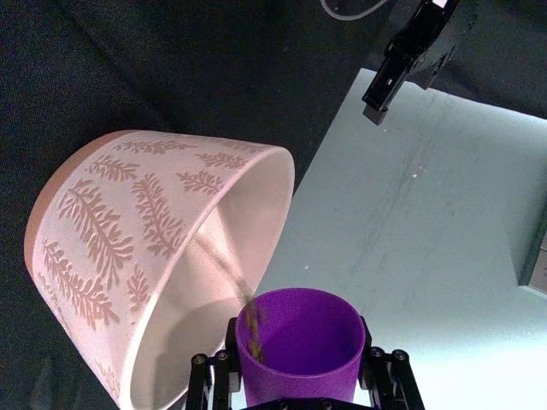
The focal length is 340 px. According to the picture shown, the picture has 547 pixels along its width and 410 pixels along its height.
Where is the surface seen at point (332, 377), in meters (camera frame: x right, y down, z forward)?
(0.022, 0.063, 0.123)

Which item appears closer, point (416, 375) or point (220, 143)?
point (220, 143)

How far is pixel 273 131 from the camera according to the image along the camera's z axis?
1.153 ft

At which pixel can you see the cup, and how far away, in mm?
(299, 342), 165 mm

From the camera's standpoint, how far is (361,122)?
2.915 ft

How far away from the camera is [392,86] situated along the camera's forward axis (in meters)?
0.27

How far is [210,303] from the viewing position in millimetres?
215

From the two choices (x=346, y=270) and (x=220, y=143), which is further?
(x=346, y=270)

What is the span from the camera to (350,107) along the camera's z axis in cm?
90.7

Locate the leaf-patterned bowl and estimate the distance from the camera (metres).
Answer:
[111,214], 0.118 metres

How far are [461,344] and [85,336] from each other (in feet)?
2.63

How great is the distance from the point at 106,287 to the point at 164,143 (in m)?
0.06

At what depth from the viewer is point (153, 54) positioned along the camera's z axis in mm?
162

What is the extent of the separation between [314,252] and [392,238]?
7.41 inches

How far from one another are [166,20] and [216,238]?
130 millimetres

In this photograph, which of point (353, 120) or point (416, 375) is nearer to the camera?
point (416, 375)

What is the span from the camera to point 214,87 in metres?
0.22

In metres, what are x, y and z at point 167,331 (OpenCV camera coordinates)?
(-0.061, 0.073, 0.193)

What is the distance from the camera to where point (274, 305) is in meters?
0.16
